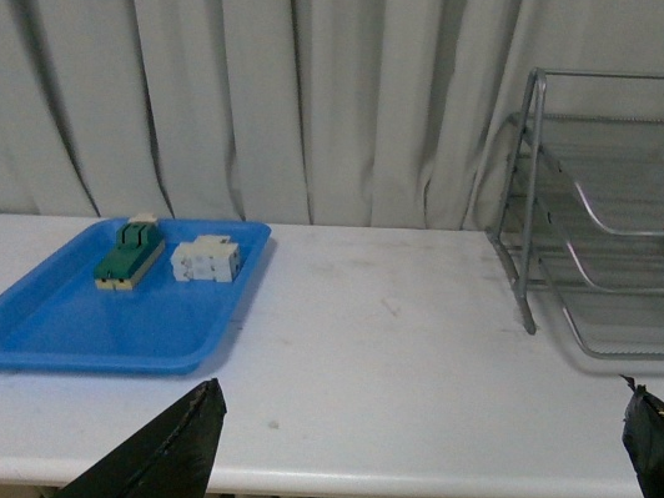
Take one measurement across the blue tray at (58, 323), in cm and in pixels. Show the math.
Actual span ~ 26.1 cm
Edge pixels: (5, 291), (238, 298)
Span in pixels = sqrt((238 - 5)**2 + (298 - 291)**2) = 233 px
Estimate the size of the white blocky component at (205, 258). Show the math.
Actual span ~ 8.3 cm
Edge pixels: (171, 258), (239, 258)
Span in pixels = 239 - 171 = 68 px
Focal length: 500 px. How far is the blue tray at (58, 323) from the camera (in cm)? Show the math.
Distance = focal length * actual span / span in pixels = 500 * 26.1 / 233 = 56.0 cm
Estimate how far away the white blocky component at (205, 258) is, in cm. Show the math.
Distance = focal length * actual span / span in pixels = 500 * 8.3 / 68 = 61.0 cm
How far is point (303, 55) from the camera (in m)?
0.657
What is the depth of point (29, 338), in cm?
53.4
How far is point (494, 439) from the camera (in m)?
0.429
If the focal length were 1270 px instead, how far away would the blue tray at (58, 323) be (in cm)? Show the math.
Distance = focal length * actual span / span in pixels = 1270 * 26.1 / 233 = 142.3 cm
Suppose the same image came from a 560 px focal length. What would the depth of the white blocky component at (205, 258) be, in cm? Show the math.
Distance = focal length * actual span / span in pixels = 560 * 8.3 / 68 = 68.4 cm
